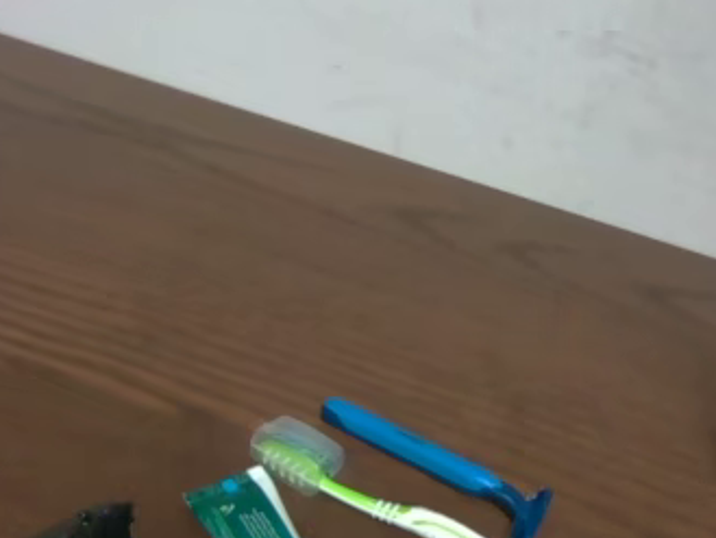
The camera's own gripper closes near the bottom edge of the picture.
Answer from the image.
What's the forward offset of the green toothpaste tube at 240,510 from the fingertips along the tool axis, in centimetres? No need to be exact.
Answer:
13 centimetres.
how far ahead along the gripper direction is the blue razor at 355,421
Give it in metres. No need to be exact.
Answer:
0.20 metres.
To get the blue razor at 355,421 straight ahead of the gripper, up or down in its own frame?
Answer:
Down.
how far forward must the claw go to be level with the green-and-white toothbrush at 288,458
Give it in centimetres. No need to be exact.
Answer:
16 centimetres.
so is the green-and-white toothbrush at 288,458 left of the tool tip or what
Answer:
Yes.
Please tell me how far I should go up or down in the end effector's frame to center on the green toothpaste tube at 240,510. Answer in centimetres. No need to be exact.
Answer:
Down 12 centimetres.
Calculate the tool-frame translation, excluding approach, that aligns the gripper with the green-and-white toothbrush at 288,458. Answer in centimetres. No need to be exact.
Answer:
Left 7 centimetres / down 12 centimetres.
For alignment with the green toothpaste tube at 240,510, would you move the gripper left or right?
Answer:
Left.
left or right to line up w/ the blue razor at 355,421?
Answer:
Left.
